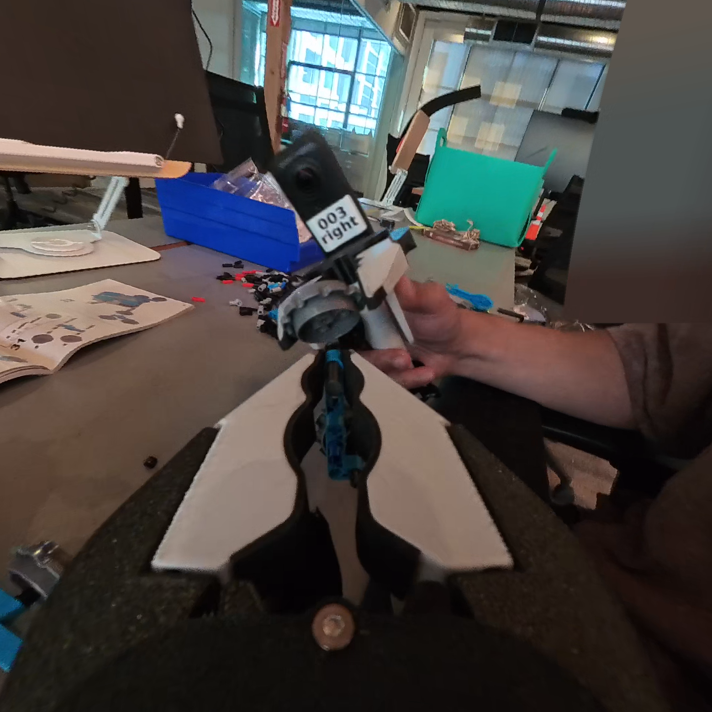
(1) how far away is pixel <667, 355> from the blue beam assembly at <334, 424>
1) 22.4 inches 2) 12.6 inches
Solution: 2)
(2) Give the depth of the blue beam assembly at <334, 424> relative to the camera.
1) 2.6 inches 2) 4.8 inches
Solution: 2)
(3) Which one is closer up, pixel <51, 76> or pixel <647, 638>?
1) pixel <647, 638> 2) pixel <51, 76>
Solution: 1)
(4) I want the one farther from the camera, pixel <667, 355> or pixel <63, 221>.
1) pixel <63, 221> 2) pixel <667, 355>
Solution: 1)
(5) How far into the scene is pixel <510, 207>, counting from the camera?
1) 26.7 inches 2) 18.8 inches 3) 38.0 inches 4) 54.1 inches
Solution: 4)
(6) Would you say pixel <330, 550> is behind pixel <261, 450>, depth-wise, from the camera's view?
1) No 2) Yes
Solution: 2)
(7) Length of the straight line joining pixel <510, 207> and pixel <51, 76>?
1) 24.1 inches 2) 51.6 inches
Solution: 2)
